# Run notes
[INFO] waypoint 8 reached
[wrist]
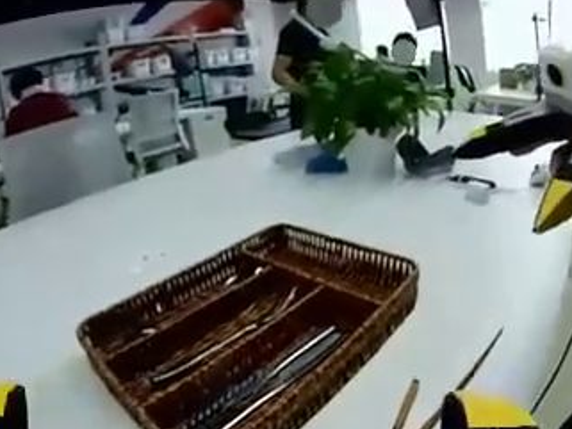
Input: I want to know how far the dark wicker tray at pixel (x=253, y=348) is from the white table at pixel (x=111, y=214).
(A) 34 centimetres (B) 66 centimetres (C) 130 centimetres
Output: B
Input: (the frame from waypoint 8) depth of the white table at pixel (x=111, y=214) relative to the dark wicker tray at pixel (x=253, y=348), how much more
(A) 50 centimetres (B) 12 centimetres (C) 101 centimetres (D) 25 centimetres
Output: A
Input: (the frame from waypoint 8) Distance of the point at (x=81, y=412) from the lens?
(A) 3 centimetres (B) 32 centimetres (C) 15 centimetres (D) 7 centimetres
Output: B
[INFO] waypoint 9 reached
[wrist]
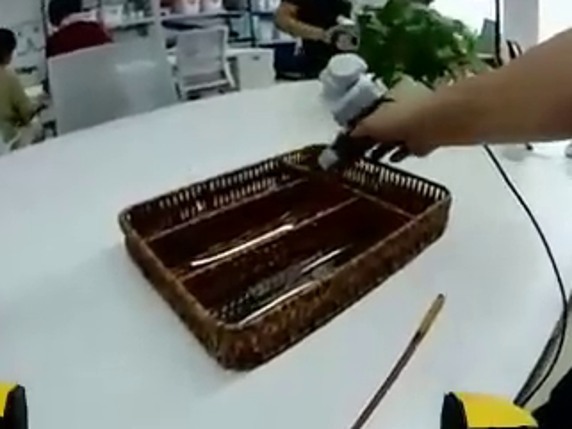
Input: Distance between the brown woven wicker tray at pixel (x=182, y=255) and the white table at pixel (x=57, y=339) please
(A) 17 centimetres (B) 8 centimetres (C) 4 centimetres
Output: A
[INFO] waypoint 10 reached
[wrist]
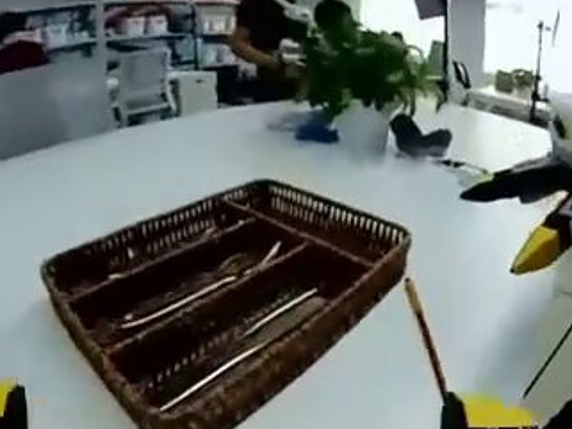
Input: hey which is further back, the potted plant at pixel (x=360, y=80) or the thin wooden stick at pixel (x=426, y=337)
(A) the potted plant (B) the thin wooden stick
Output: A
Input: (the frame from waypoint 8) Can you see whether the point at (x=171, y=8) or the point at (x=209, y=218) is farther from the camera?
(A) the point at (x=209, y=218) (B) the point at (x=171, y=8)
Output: B
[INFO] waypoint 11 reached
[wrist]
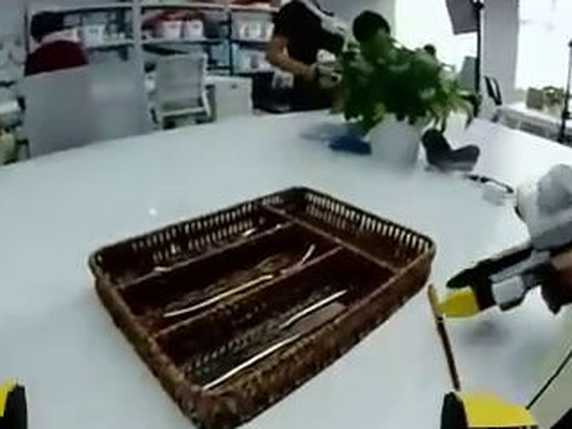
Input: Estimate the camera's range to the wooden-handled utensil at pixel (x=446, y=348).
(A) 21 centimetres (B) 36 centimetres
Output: B
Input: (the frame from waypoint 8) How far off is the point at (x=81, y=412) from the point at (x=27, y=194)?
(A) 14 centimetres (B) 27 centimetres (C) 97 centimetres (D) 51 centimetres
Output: C
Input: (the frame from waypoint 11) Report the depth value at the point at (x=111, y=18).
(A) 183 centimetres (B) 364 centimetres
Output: B
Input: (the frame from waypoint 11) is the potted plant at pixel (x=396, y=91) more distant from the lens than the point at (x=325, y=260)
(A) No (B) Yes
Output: B
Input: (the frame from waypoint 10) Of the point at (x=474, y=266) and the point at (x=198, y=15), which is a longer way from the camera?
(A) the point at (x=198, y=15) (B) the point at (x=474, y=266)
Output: A
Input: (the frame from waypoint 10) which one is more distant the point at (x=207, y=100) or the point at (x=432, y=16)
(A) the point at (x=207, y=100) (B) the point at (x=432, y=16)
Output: A
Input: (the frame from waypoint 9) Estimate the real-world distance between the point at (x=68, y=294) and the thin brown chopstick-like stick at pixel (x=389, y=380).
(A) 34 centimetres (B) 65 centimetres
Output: A
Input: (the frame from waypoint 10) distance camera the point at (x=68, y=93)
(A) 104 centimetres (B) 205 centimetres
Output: A
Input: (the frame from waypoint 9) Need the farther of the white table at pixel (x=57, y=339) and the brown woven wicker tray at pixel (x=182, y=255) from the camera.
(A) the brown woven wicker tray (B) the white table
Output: A
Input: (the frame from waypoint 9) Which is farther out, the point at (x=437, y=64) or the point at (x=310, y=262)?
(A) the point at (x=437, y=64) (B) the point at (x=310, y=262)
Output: A
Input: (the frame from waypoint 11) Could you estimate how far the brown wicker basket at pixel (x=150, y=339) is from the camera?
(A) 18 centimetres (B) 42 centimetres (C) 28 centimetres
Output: C
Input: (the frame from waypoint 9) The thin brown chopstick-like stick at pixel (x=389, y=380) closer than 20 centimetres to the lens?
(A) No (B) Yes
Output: A
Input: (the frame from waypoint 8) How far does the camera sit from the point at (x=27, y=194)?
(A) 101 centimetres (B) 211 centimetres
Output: A
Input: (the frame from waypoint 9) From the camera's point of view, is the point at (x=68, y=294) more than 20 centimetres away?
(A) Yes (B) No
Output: A
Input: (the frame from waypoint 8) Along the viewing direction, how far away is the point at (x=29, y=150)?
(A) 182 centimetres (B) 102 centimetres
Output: B
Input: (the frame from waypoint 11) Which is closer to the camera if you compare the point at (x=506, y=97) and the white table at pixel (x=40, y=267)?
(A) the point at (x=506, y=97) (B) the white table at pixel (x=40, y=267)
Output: B
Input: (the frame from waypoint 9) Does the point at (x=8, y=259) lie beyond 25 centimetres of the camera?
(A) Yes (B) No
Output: A
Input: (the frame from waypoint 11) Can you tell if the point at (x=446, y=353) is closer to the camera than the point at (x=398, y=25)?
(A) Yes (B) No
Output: A
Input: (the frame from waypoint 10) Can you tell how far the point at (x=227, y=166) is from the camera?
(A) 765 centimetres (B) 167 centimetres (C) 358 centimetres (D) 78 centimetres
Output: D
